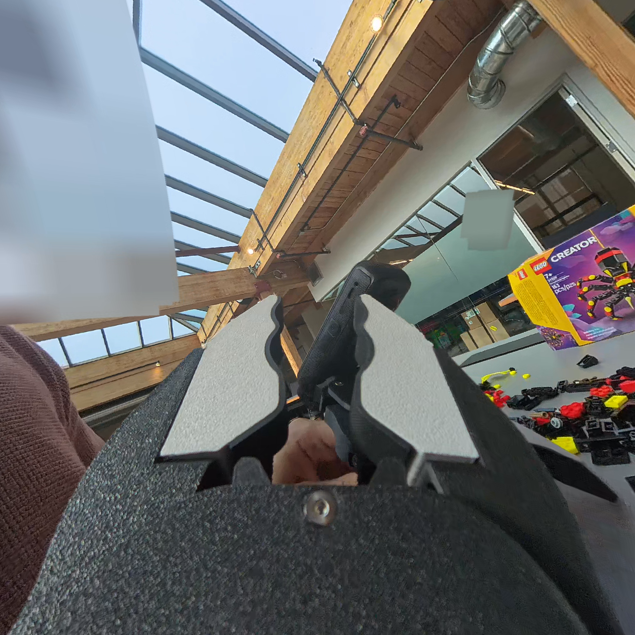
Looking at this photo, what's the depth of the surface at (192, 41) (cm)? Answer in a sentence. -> Judging by eye, the surface at (192, 41) is 317.8cm from the camera.
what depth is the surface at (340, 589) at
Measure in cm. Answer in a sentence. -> From the viewpoint of this photo, the surface at (340, 589) is 4.0cm away.
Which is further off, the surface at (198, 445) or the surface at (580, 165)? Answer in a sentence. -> Of the surface at (198, 445) and the surface at (580, 165), the more remote from the camera is the surface at (580, 165).
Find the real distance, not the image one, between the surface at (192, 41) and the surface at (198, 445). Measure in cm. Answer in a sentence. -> The distance separating the surface at (192, 41) and the surface at (198, 445) is roughly 467.2cm.
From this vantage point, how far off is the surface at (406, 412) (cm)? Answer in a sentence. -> The distance between the camera and the surface at (406, 412) comes out to 7.1cm.
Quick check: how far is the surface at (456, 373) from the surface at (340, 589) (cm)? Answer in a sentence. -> The surface at (456, 373) and the surface at (340, 589) sit about 6.3cm from each other.
